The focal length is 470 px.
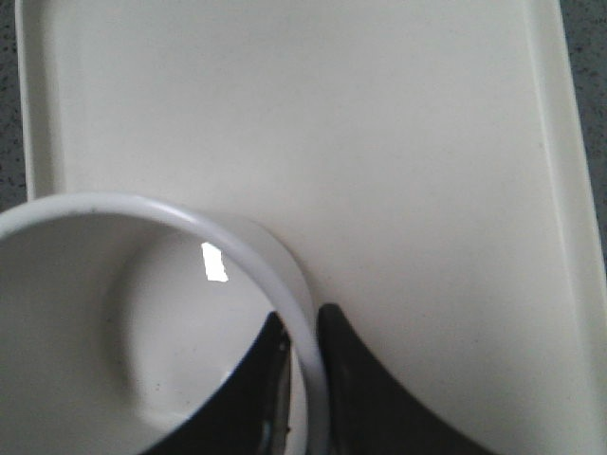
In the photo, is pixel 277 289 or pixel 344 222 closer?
pixel 277 289

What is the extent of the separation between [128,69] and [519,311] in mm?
192

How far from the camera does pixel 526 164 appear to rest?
0.202 metres

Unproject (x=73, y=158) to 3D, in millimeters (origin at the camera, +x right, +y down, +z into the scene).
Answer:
(-92, -24, 191)

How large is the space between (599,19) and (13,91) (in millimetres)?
258

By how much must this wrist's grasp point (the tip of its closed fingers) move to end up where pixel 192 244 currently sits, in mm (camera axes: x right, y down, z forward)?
(-44, -21, 62)

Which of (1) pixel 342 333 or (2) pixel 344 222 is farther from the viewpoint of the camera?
(2) pixel 344 222

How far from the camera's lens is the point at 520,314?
0.644ft

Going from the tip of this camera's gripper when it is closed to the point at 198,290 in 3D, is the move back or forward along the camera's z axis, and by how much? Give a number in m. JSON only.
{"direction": "forward", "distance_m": 0.062}

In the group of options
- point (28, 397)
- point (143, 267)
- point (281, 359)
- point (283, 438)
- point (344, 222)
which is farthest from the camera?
point (344, 222)

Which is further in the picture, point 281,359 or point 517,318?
point 517,318

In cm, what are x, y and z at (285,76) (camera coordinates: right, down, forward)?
(-0.7, -6.0, 20.0)

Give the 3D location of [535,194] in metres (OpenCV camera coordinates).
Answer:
(0.100, -0.009, 0.201)

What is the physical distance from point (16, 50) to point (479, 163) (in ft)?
0.658

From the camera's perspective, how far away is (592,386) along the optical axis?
19.3 centimetres

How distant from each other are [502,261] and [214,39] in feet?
0.504

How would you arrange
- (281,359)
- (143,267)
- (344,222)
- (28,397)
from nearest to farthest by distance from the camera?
(281,359)
(28,397)
(143,267)
(344,222)

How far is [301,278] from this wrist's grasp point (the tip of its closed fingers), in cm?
7.5

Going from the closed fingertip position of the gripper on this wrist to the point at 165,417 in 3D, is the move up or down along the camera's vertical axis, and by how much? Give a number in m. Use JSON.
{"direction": "down", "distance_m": 0.041}

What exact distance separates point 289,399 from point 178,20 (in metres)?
0.172

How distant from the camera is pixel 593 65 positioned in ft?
0.692

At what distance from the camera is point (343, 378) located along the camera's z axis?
0.269 ft

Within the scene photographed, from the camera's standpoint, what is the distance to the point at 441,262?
19.6 cm

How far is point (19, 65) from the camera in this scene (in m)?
0.184

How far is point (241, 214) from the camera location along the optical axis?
193 millimetres

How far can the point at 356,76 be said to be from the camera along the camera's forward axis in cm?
20.2
